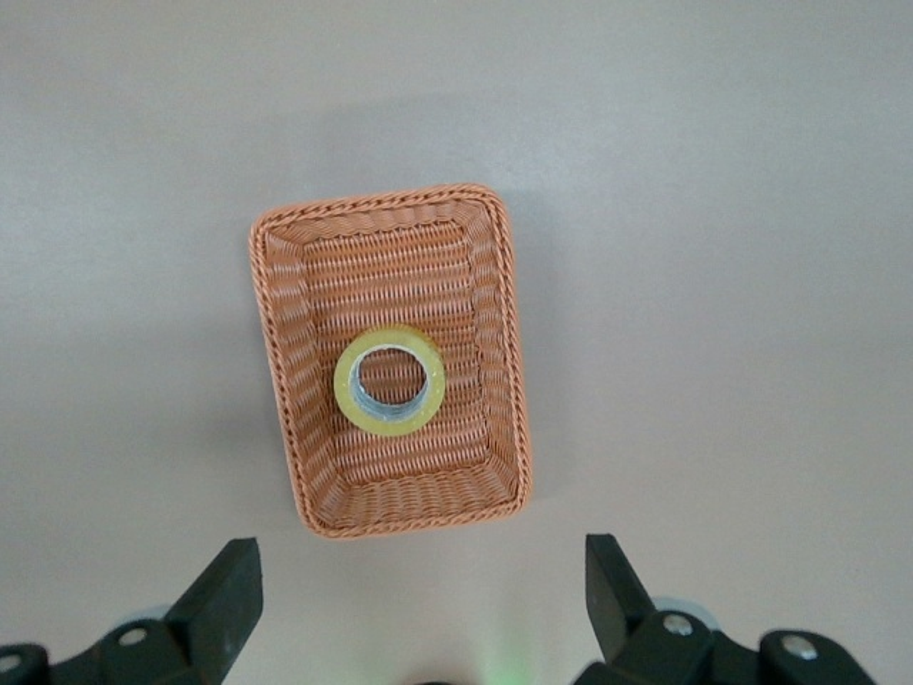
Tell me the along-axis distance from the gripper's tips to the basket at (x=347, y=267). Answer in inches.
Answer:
16.6
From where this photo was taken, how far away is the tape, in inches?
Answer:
22.3
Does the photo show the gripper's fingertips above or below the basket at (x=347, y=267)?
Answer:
below
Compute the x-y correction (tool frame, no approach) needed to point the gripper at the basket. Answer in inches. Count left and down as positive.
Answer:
(+4.0, -3.6)
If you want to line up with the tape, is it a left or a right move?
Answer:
left
